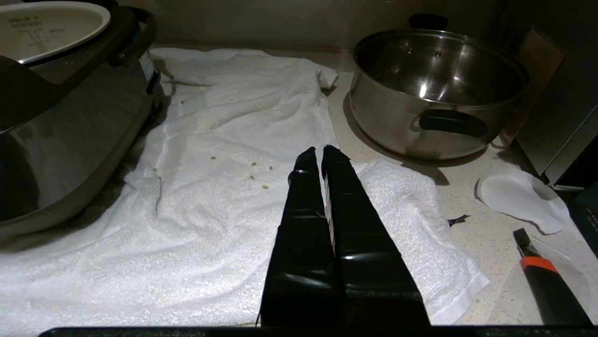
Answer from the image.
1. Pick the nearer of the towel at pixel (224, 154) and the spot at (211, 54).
the towel at pixel (224, 154)
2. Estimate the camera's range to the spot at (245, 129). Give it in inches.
19.3 inches
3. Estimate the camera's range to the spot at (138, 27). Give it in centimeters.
41.3 centimeters
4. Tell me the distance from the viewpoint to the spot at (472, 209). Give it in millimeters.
395 millimeters
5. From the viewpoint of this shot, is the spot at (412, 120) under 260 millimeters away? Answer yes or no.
no
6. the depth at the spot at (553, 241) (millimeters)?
365 millimeters
